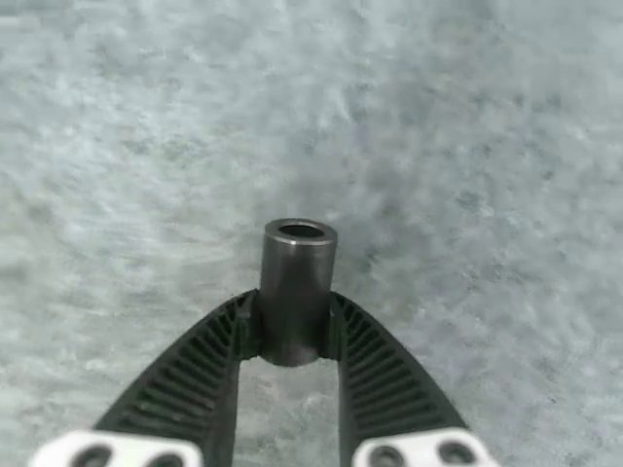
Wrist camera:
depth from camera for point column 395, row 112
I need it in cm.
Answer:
13.5 centimeters
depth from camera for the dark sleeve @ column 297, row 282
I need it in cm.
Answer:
11.2 centimeters
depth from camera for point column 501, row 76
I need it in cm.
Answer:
13.5 centimeters
